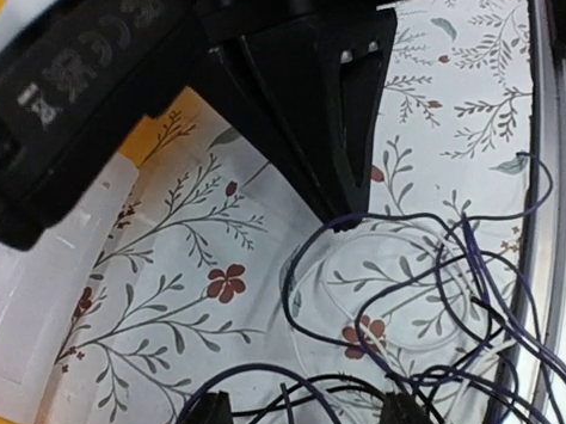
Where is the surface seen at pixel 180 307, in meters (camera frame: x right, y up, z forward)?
(-0.045, -0.041, 0.171)

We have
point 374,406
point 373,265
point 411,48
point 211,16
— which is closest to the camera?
point 211,16

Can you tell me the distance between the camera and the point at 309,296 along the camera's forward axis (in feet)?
0.549

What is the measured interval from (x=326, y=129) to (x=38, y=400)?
144 mm

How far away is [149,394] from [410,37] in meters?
0.254

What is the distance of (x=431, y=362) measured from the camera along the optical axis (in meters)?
0.148

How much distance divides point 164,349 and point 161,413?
2.8 cm

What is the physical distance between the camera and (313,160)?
0.408 ft

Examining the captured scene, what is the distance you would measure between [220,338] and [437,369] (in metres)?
0.089

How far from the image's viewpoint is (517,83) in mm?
217

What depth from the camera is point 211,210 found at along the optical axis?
7.60 inches

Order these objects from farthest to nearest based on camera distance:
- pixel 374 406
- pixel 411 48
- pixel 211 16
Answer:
pixel 411 48, pixel 374 406, pixel 211 16

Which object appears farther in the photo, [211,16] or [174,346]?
[174,346]

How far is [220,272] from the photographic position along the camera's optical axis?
0.177 meters

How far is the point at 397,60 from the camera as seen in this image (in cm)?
23.3

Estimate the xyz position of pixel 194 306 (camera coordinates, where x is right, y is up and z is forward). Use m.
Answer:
(-0.039, -0.041, 0.170)

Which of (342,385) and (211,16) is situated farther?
(342,385)

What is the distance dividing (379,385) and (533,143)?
15.3 centimetres

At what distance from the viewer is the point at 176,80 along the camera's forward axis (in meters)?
0.061

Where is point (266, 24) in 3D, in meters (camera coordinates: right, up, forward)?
(-0.004, 0.046, 0.094)

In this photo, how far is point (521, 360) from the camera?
0.465 feet

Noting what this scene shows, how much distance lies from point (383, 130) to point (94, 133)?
17.8cm

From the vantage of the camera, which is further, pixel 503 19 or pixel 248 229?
pixel 503 19
